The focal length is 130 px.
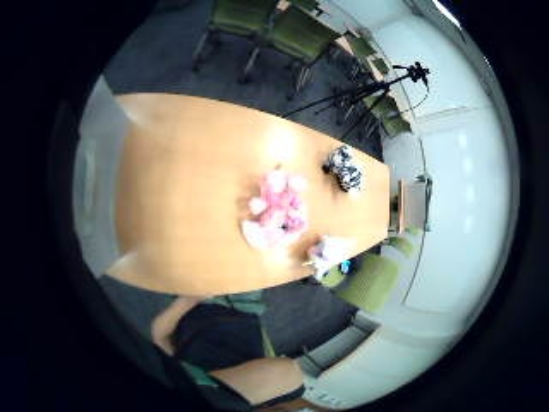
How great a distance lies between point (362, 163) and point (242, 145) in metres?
0.504

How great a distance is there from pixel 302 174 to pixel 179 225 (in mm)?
313

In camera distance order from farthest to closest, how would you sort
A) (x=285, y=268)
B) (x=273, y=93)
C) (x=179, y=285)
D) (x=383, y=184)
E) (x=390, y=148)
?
1. (x=390, y=148)
2. (x=273, y=93)
3. (x=383, y=184)
4. (x=285, y=268)
5. (x=179, y=285)

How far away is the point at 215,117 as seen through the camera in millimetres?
237

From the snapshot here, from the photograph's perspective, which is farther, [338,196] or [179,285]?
[338,196]

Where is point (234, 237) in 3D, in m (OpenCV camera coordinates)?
(-0.094, 0.083, 0.258)

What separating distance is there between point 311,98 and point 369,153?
1.430 metres

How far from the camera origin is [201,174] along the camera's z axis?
9.07 inches

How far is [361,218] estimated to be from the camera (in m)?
0.485

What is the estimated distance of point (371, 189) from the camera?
0.531 m

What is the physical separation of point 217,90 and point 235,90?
0.173 meters

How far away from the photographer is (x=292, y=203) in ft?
0.847

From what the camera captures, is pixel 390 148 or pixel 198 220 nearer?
pixel 198 220

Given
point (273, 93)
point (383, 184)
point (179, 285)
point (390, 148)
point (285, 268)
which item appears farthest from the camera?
point (390, 148)

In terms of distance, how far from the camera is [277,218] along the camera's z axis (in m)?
0.241

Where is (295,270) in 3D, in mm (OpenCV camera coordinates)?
(48, 201, 330)

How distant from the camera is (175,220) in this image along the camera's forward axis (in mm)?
206

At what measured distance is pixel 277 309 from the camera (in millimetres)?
1179

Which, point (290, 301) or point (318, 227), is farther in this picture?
point (290, 301)

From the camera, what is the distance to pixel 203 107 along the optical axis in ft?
0.728

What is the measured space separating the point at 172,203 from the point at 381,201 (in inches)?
34.30

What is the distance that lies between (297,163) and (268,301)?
1447 millimetres

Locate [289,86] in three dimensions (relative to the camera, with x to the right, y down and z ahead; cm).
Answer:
(11.7, -127.2, 117.4)
